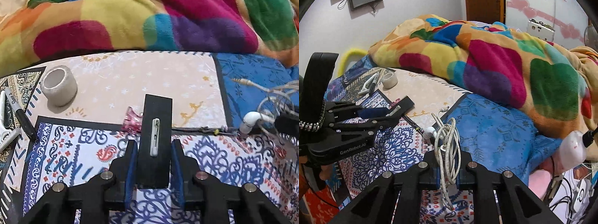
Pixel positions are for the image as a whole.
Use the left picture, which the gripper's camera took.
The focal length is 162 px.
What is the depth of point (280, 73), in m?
0.174
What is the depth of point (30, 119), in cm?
13.4
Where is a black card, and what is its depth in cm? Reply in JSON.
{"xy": [156, 140], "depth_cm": 12.1}
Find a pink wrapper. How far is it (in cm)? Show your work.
Location: (132, 120)
Opposite edges: (130, 133), (135, 112)
Apparent span = √((135 - 130)² + (133 - 112)²) = 22 px
True span ≈ 1.9 cm
Distance = focal length · true span / apparent span = 162 · 1.9 / 22 = 14.0 cm
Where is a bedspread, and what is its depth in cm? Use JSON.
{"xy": [207, 158], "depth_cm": 11.8}
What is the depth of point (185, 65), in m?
0.171
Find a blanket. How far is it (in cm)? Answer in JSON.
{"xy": [144, 11], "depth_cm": 21.5}
